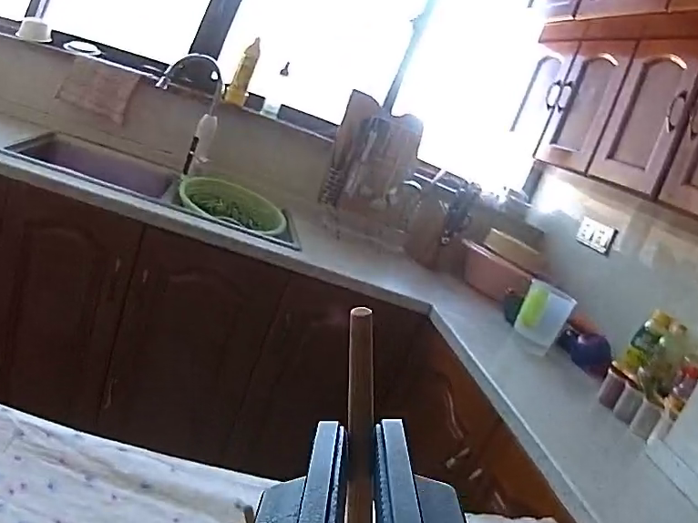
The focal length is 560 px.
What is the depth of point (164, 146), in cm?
164.4
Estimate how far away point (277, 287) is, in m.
1.322
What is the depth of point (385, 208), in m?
1.663
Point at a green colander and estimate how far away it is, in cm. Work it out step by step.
Position in the image: (215, 199)
Edge pixels: (179, 187), (286, 222)
Size in pixels = √((286 - 179)² + (222 - 187)²) = 113 px
Actual size ≈ 30.5 cm
Distance = focal length × actual size / size in pixels = 560 × 30.5 / 113 = 151.2 cm
